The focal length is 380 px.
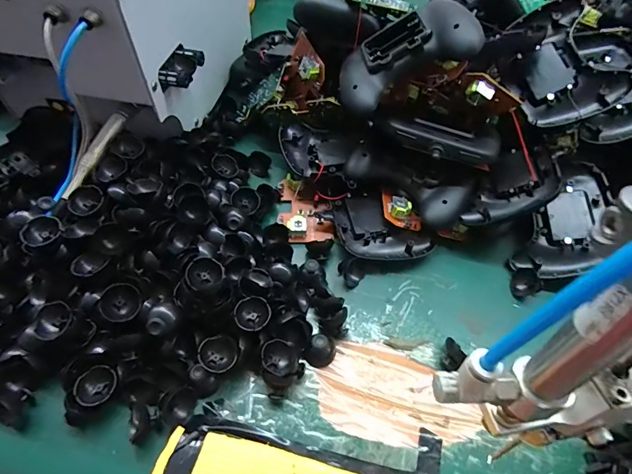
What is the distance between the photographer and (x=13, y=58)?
1.137 ft

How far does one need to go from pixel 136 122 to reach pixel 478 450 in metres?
0.411

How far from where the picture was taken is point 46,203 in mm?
327

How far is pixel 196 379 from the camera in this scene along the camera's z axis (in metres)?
0.282

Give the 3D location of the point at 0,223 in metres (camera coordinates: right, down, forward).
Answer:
(-0.267, -0.012, 0.323)

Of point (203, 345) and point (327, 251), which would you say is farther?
point (327, 251)

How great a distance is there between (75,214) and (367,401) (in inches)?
11.08

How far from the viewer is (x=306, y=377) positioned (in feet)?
0.988

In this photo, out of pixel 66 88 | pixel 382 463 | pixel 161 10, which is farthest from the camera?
pixel 161 10

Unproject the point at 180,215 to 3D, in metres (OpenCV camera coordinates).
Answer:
(-0.116, -0.019, 0.326)

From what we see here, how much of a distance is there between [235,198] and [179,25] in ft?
0.571

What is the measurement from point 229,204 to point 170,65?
142 mm

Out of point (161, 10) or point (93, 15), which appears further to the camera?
point (161, 10)

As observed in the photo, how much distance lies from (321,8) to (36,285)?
34.6 cm

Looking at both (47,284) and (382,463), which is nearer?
(382,463)

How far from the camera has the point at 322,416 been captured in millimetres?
285

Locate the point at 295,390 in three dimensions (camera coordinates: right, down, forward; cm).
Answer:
(-1.6, 11.9, 29.6)

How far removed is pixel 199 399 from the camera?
0.932 ft

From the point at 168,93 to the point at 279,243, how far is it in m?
0.183

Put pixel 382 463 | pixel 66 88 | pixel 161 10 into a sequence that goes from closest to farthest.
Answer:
pixel 382 463 < pixel 66 88 < pixel 161 10

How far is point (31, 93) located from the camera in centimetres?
40.0

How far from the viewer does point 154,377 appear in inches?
11.18

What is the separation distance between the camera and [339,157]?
0.407 metres
